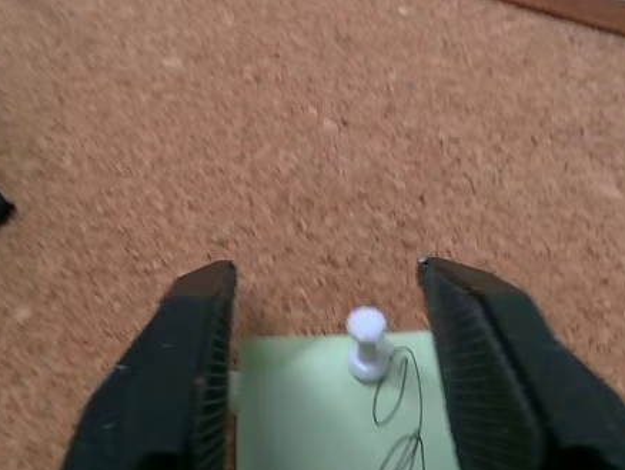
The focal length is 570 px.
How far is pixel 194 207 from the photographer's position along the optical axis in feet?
0.42

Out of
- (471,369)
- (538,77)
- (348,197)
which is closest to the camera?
(471,369)

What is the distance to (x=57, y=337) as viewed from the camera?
10.7cm

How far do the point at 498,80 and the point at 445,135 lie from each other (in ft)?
0.09

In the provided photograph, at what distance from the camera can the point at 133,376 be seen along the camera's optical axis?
0.213 feet

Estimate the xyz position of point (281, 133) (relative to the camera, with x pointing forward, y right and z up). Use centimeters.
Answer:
(14.2, -0.8, 2.6)

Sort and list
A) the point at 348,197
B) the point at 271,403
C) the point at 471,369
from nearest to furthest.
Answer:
the point at 471,369
the point at 271,403
the point at 348,197

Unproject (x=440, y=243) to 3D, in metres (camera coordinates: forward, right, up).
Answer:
(0.121, 0.027, -0.002)

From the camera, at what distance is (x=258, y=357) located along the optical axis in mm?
105

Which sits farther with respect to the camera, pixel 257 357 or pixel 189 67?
pixel 189 67

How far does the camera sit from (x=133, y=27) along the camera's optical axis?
173mm

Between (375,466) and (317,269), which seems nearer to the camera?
(375,466)

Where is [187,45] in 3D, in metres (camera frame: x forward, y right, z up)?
(0.167, -0.038, 0.057)

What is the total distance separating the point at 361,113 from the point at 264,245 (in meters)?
0.05

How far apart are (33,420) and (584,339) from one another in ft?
0.34

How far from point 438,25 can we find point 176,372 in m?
0.14

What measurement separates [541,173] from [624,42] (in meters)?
0.06

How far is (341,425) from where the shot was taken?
0.320 ft

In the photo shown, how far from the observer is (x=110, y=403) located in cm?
6.1

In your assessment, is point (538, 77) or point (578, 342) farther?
point (538, 77)

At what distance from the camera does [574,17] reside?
171mm

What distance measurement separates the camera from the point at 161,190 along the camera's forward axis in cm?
13.1

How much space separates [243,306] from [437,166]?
58mm
